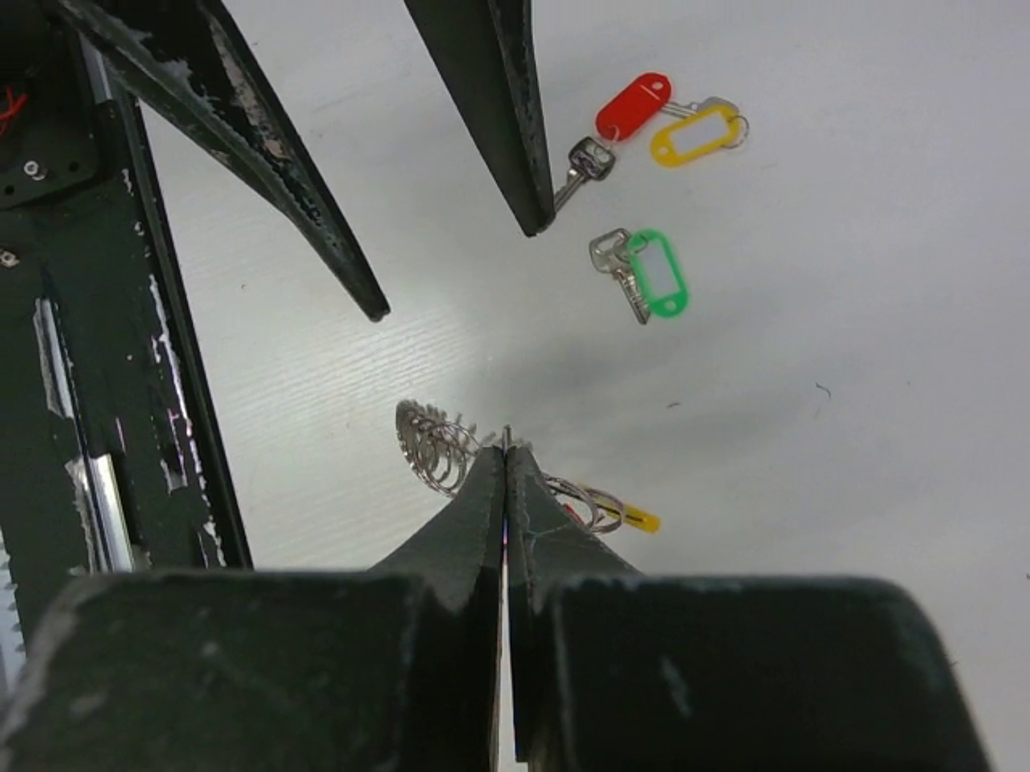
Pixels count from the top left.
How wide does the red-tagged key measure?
That'd be about 2.2 cm.

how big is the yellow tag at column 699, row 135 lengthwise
Approximately 4.9 cm.

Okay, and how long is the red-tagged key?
I'd put the red-tagged key at 5.0 cm.

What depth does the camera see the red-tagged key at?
About 34.0 cm.

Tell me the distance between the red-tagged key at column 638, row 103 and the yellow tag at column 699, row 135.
Roughly 3.8 cm.

